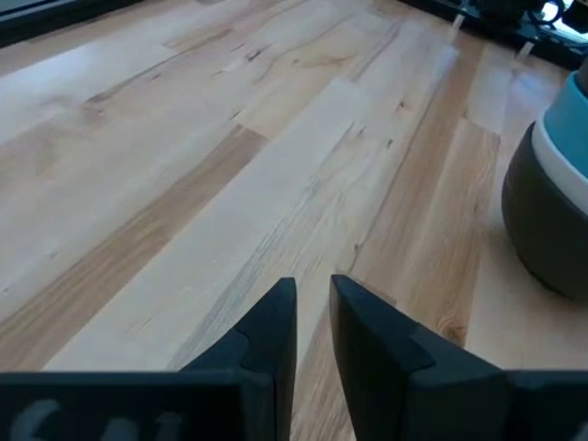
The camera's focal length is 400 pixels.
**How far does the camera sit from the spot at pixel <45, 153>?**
about 9.8 inches

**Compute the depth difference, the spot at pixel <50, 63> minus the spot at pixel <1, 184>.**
about 3.5 inches

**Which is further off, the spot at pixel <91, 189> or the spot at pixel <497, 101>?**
the spot at pixel <497, 101>

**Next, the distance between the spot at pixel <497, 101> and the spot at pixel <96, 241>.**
about 18.0 inches

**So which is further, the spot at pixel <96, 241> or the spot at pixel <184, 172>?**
the spot at pixel <184, 172>

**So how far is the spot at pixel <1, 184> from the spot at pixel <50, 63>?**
about 5.6 inches

